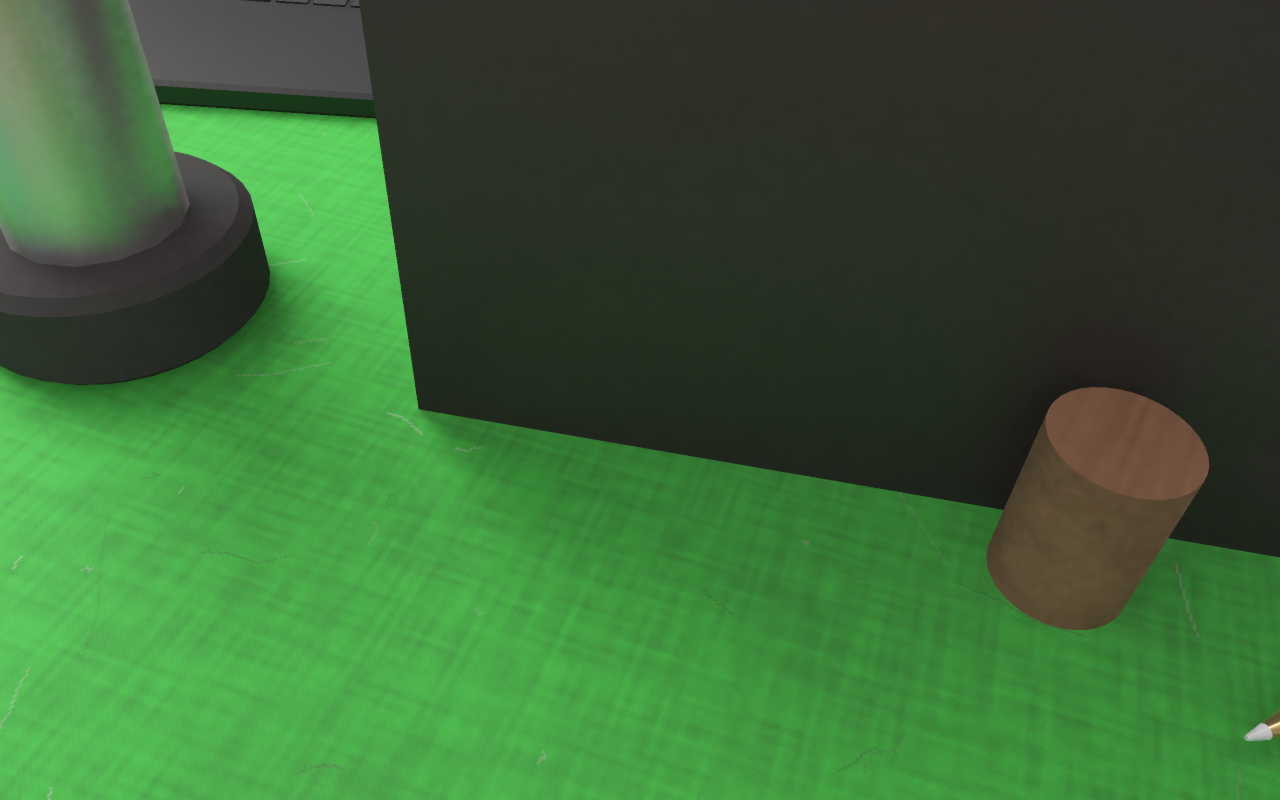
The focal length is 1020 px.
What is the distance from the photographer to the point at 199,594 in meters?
0.271

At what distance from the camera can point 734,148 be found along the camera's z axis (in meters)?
0.242

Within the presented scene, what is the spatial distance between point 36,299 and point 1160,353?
0.314 m

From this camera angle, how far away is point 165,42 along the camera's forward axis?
18.80 inches

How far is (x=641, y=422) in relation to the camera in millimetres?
310

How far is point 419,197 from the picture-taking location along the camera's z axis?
0.884ft

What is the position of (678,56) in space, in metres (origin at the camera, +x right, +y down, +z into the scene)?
(0.009, -0.077, 0.229)

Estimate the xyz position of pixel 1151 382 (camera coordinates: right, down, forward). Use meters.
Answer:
(0.132, -0.005, 0.264)

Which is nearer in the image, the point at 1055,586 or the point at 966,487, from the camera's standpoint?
the point at 1055,586

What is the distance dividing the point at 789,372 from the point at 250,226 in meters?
0.187

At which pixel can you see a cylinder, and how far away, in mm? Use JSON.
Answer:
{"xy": [1094, 506], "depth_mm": 245}

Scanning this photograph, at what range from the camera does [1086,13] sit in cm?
20.7

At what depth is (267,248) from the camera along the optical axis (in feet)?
1.261

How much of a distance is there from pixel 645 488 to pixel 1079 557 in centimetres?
12.0

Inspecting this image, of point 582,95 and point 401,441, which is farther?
point 401,441

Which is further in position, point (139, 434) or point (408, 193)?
point (139, 434)

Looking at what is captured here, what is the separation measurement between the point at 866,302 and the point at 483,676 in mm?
137

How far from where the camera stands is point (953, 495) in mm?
306
